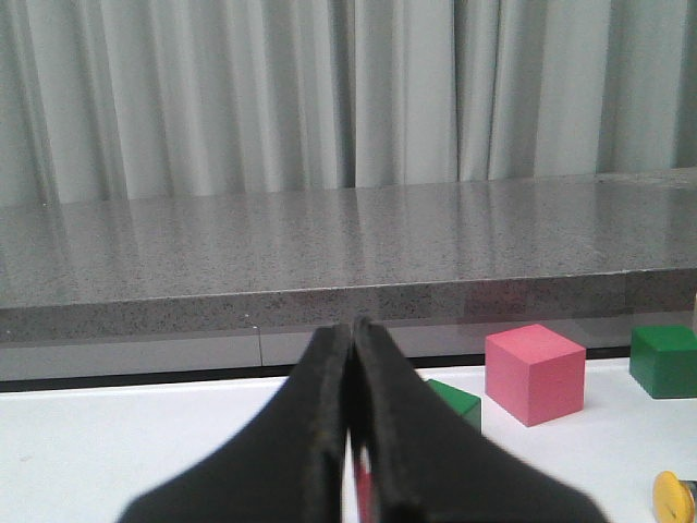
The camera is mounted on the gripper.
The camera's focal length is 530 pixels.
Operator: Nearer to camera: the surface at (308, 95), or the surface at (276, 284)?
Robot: the surface at (276, 284)
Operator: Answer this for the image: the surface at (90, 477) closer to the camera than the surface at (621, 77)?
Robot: yep
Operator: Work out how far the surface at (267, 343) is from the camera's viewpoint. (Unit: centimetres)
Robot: about 56.6 centimetres
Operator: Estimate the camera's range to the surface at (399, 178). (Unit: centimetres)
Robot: about 118.0 centimetres
